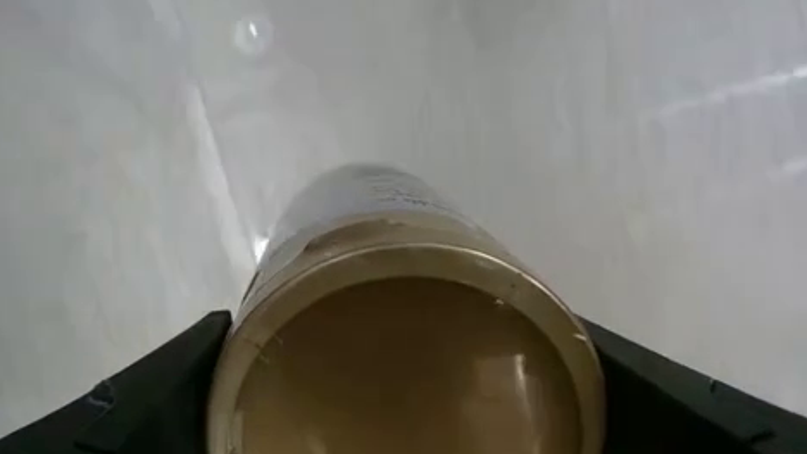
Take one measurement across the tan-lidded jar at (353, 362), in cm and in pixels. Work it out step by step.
Physical size ≈ 5.6 cm
Edge pixels: (219, 362), (597, 362)
Size in pixels = 597 - 219 = 378 px
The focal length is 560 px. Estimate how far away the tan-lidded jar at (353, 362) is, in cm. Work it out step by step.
Depth = focal length · physical size / size in pixels = 560 · 5.6 / 378 = 8.3 cm
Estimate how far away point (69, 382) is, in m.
0.321
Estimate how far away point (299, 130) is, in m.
0.317
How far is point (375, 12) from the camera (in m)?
0.316
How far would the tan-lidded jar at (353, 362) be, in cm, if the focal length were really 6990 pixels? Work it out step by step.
Depth = focal length · physical size / size in pixels = 6990 · 5.6 / 378 = 103.6 cm
